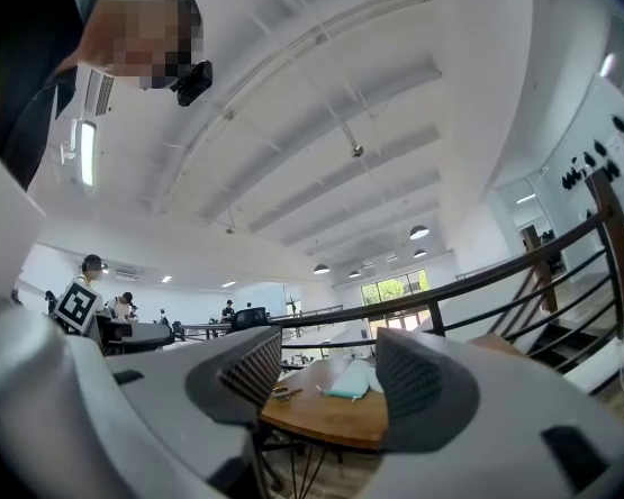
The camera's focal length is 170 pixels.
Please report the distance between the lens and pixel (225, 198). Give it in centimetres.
About 363.6cm from the camera.

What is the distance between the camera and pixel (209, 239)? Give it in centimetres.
That's 450.4cm.

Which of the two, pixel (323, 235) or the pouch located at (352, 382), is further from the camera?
Pixel (323, 235) is farther.

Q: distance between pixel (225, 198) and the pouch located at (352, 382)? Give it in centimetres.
About 414.0cm apart.

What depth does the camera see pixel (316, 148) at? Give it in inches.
It's 113.0in away.

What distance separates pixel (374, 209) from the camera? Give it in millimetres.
It's roughly 4787mm from the lens.

